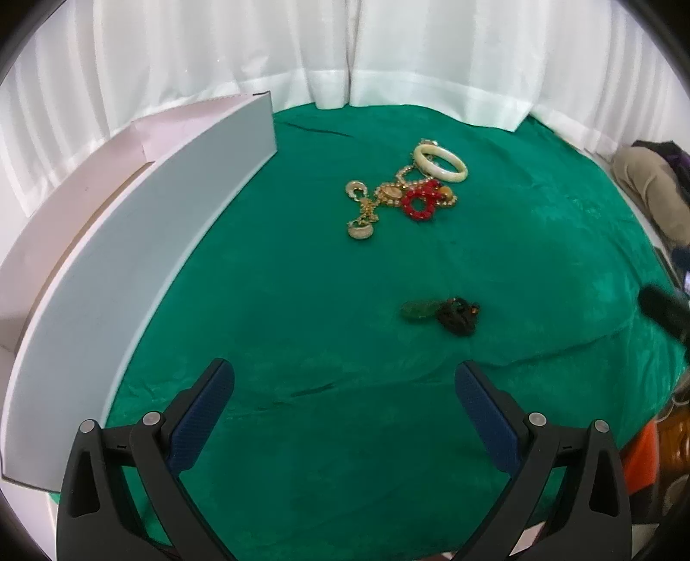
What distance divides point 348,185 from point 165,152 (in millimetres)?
367

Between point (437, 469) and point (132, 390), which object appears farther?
point (132, 390)

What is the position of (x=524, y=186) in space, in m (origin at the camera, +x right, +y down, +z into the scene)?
(0.264, -0.144, 0.298)

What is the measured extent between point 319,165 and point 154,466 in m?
0.346

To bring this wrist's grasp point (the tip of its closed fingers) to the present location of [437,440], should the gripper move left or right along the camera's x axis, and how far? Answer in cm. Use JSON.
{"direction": "right", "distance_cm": 5.8}

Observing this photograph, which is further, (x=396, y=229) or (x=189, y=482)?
(x=396, y=229)

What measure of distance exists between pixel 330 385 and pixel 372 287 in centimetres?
8.3

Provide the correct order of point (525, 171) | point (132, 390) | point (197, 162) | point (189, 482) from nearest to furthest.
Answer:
1. point (189, 482)
2. point (132, 390)
3. point (197, 162)
4. point (525, 171)

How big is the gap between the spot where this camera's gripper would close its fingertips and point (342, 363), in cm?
4.1

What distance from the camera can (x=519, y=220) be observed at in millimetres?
256

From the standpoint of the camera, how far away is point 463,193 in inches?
11.17

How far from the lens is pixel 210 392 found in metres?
0.083

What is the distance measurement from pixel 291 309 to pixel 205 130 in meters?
0.194

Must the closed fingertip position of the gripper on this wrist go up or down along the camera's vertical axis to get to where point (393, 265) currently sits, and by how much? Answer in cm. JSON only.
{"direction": "up", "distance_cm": 5.2}

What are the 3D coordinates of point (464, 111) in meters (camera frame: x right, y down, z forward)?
(0.262, -0.372, 0.435)

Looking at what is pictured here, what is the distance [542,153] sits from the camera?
397 mm

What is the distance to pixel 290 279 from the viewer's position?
21.2 centimetres

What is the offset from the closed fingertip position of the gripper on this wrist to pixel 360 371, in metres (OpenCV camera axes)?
(0.012, 0.020, 0.033)

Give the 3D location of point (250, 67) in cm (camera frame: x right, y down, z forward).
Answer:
(-18.5, -44.1, 37.5)

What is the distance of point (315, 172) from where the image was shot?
0.312 metres

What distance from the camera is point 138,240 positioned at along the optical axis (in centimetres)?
16.5

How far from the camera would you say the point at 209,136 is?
21.1 centimetres

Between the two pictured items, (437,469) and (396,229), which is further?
(396,229)

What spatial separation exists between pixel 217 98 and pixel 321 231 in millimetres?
269

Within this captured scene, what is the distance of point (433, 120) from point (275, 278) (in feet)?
1.446

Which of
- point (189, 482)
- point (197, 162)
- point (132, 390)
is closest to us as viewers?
point (189, 482)

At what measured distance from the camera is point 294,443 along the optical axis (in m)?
0.135
